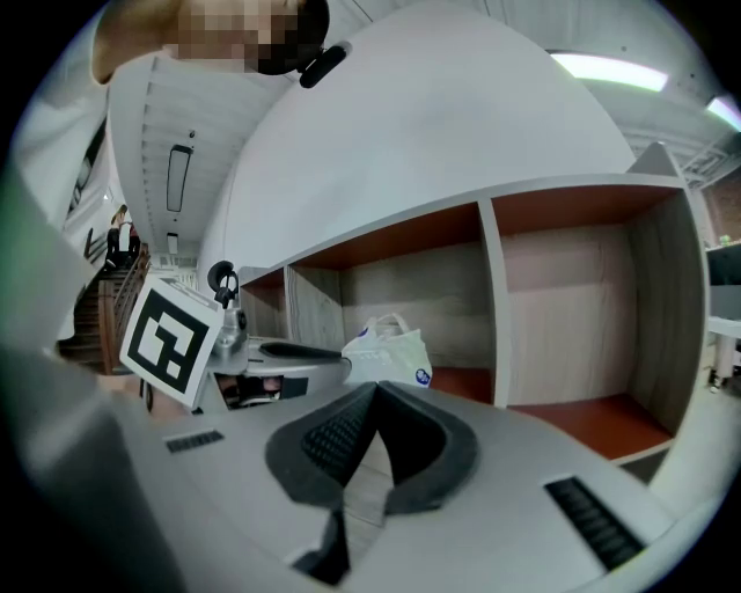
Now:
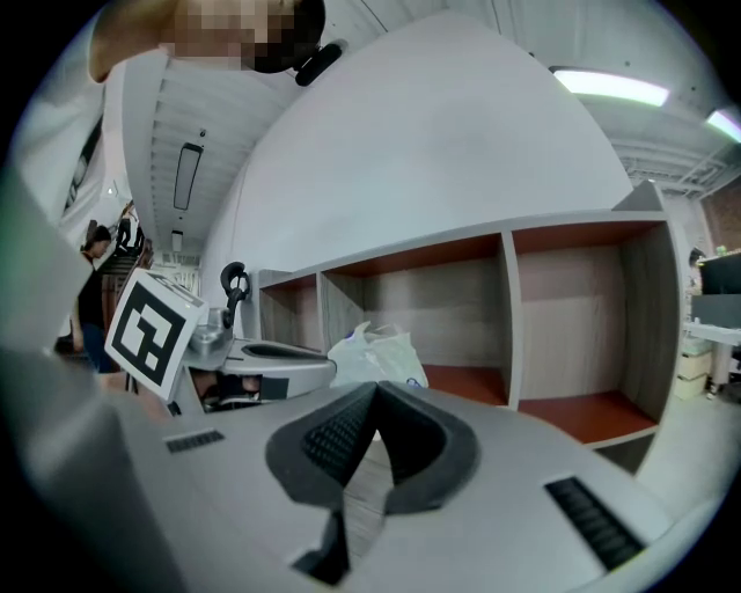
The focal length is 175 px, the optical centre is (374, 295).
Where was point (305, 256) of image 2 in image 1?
[286, 249]
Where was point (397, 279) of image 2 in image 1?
[374, 270]
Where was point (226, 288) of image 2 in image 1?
[214, 288]
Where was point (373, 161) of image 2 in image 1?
[351, 148]
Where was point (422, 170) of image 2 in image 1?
[399, 153]
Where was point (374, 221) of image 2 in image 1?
[351, 210]
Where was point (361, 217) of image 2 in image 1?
[338, 206]
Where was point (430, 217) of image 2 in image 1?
[407, 200]
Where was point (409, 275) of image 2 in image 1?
[386, 265]
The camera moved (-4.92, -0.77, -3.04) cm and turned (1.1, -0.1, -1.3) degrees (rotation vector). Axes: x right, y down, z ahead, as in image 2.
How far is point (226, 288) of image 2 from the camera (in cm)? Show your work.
Match in image 1: (214, 288)
Lens distortion: too large to triangulate
Depth ≈ 63.6 cm
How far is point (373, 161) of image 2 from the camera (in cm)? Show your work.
Match in image 1: (351, 148)
Lens distortion: too large to triangulate
Depth ≈ 42.4 cm
